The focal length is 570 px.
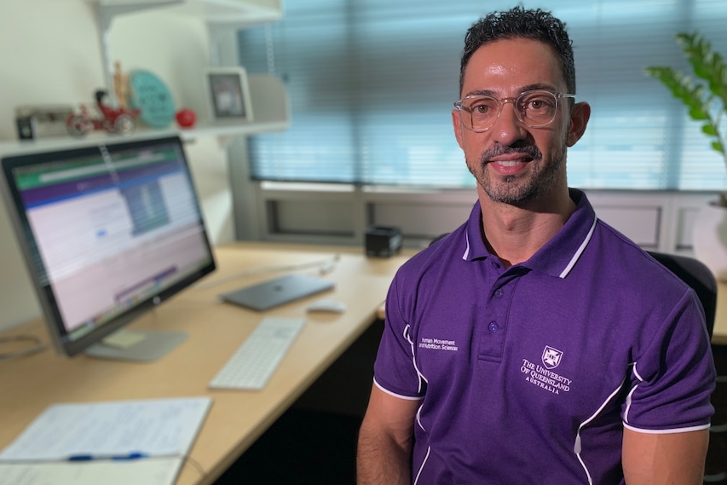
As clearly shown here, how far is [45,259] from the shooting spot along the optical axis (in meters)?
1.20

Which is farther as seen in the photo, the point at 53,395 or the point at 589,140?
the point at 589,140

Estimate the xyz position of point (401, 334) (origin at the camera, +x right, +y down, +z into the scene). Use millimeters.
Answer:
(71, 171, 1064)

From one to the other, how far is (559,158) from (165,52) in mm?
1809

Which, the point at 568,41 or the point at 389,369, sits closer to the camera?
the point at 568,41

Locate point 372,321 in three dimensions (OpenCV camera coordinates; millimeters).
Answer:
(25, 232, 1671)

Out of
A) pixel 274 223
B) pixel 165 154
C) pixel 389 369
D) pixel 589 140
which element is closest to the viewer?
pixel 389 369

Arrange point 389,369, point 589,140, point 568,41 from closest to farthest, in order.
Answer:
1. point 568,41
2. point 389,369
3. point 589,140

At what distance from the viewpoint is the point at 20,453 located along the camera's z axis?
103 centimetres

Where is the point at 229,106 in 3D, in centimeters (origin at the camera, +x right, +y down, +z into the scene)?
(-54, -54, 229)

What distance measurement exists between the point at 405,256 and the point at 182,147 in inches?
37.4

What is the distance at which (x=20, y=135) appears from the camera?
5.06ft

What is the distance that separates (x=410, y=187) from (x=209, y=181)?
89cm

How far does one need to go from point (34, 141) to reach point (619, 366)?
1500 mm

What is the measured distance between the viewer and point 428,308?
1.00 meters

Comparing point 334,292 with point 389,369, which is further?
point 334,292

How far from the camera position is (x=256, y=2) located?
2.05 meters

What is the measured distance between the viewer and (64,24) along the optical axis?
174 centimetres

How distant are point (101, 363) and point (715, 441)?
5.12 feet

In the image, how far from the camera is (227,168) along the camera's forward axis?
267 cm

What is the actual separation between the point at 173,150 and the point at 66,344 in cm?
66

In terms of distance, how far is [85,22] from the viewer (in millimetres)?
1815

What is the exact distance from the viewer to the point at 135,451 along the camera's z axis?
3.35ft
